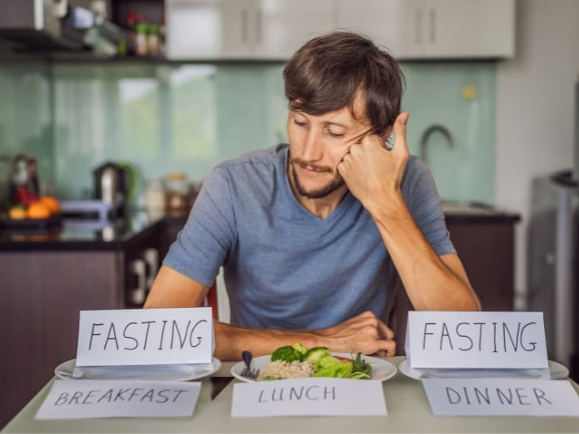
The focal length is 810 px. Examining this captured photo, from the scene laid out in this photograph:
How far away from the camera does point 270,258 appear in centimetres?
172

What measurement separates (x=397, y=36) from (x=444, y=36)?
0.22 m

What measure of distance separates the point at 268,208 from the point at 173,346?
1.98 feet

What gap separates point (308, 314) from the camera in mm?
1728

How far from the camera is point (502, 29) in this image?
12.4ft

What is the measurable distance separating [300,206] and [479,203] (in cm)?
250

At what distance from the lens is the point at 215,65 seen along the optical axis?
4.08 meters

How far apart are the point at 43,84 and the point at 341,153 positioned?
105 inches

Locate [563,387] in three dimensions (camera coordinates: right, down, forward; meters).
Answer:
(0.37, 0.23, 1.10)

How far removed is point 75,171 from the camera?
13.5ft

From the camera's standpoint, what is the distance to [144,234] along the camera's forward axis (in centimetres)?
319

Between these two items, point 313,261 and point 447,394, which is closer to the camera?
point 447,394

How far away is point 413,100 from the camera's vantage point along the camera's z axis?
4.08 metres

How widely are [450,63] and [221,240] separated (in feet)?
8.84

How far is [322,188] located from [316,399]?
0.68 meters

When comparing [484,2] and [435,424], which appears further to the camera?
[484,2]

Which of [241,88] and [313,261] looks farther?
[241,88]

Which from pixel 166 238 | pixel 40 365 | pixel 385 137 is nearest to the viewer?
pixel 385 137

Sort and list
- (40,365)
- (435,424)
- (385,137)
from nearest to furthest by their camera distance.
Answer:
(435,424), (385,137), (40,365)

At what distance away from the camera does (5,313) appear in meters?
2.77

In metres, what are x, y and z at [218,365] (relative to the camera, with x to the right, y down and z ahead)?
(-0.11, 0.22, 1.23)

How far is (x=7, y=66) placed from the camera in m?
3.39

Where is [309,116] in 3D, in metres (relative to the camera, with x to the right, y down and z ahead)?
(0.04, -0.20, 1.59)
